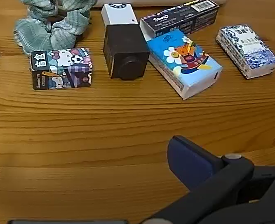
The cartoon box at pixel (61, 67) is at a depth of 25 centimetres.
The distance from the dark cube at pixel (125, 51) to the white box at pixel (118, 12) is 8 centimetres.
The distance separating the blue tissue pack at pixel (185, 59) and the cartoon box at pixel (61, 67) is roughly 11 centimetres.
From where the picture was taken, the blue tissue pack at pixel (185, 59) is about 28 centimetres away.
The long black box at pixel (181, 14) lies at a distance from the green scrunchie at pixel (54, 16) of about 14 centimetres.
